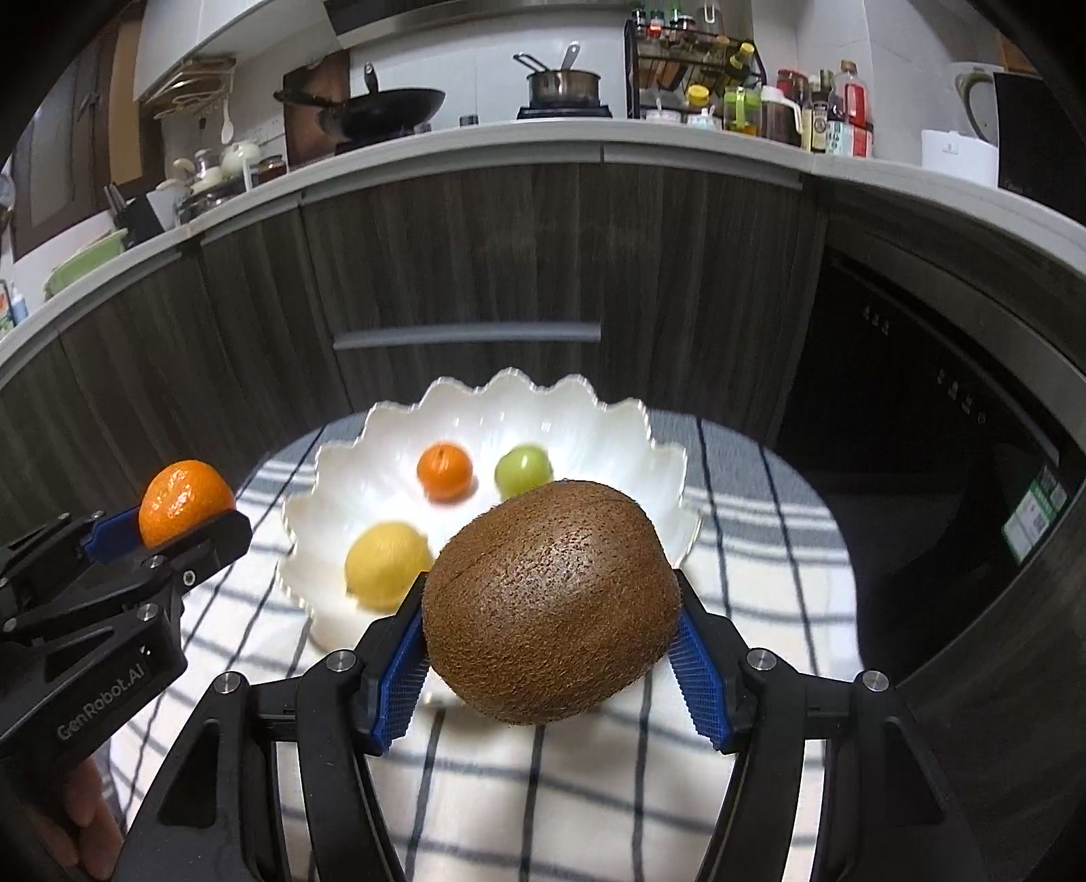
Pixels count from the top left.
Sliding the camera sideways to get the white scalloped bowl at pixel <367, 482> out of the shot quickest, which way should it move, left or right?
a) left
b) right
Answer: b
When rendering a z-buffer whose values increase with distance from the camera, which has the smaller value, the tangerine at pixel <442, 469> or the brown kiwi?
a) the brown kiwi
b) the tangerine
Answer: a
